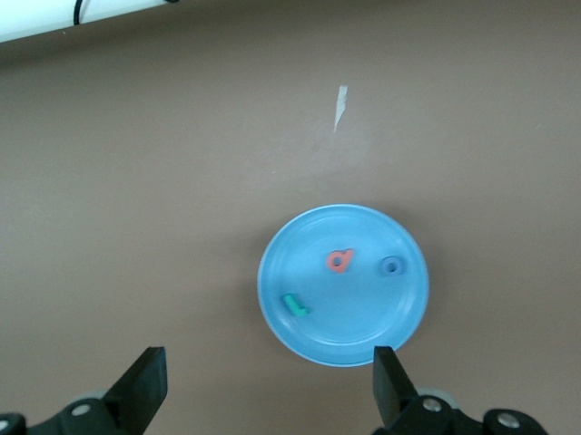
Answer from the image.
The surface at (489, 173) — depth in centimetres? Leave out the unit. 41.2
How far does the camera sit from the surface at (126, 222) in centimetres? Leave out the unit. 45.5
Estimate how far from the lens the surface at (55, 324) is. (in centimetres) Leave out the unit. 47.8
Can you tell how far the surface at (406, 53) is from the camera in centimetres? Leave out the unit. 40.6
